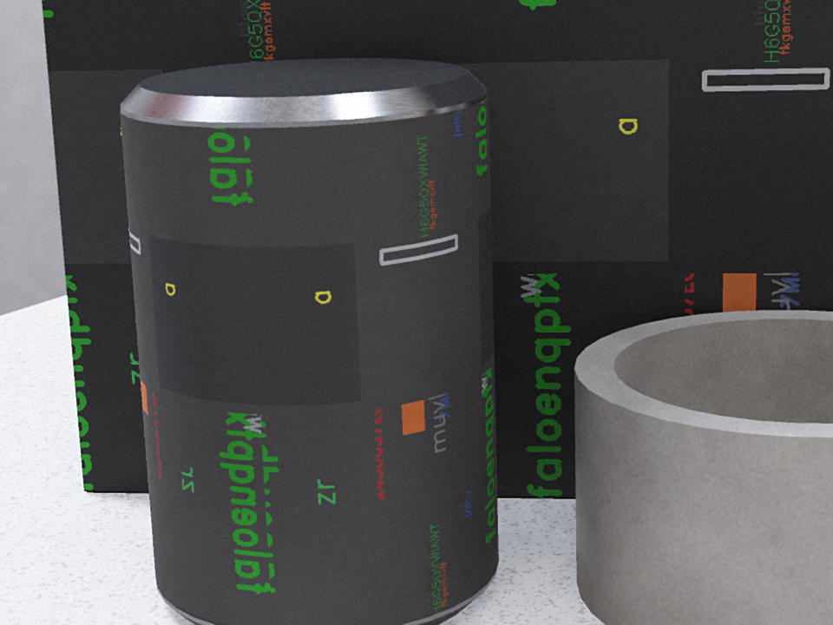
**Which of these two is further from the camera: the point at <102, 113>, the can near <315, 338>?**
The point at <102, 113>

**Order the point at <451, 169> and the point at <686, 162> by distance to the camera: which is closest?**
The point at <451, 169>

**Not the pixel distance, the real one: how far is the can near <315, 338> from the point at <686, 162>? [inches]**
4.5 inches

**Camera distance of the point at <95, 358>? [inches]**
16.6 inches

**is the point at <586, 487> further away than 30 inches from cam**
No

**The point at <479, 536> is how far from the camera? [inches]**
13.8 inches

**The point at <418, 82> is how far from the camera? [inches]**
12.9 inches

